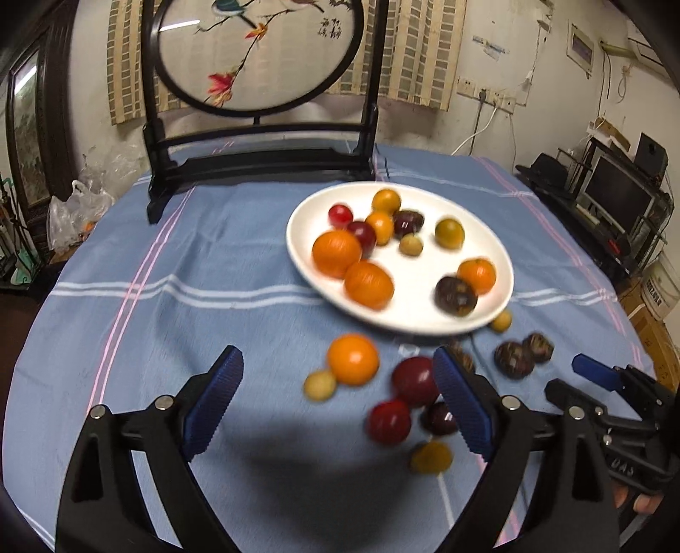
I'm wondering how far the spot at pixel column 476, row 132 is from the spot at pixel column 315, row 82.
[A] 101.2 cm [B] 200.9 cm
A
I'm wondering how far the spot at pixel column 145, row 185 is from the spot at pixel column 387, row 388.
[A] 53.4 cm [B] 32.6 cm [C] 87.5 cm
A
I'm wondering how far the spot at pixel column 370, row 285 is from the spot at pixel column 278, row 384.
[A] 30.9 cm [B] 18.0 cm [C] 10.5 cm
C
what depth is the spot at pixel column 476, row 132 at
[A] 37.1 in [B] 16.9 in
A
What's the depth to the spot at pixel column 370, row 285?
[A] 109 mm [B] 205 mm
B
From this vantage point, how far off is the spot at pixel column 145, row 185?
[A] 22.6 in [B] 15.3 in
B
